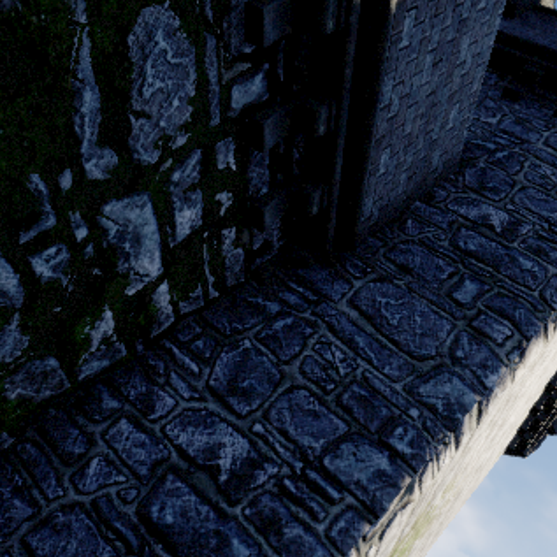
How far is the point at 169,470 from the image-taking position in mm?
5098

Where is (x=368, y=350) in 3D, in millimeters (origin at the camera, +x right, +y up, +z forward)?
(989, -801, 6102)

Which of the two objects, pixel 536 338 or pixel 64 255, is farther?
pixel 536 338

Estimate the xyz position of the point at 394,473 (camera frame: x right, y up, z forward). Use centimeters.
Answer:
(109, -183, 516)

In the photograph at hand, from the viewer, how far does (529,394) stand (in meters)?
9.88

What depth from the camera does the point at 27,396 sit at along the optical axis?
5100 millimetres

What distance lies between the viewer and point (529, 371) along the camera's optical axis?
718 centimetres

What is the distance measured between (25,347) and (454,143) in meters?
6.10

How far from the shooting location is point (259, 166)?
583cm

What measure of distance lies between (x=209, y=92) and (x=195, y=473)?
3365 mm

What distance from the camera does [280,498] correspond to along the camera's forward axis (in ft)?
16.2

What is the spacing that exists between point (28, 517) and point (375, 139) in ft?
16.5

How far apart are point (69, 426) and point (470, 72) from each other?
245 inches

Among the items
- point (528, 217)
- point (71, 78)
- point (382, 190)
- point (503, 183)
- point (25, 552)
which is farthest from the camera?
point (503, 183)

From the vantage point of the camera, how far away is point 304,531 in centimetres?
472

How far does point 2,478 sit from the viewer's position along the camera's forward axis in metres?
5.03

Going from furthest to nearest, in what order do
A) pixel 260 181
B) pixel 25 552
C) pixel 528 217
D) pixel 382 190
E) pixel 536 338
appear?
pixel 528 217 → pixel 382 190 → pixel 536 338 → pixel 260 181 → pixel 25 552

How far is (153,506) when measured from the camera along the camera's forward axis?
4.86 meters

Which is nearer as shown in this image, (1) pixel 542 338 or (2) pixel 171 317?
(2) pixel 171 317

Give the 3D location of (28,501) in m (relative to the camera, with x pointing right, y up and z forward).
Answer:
(-2.17, -1.96, 4.88)

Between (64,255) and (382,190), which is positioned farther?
(382,190)

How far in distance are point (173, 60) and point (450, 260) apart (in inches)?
170

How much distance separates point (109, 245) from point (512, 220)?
5.50 metres
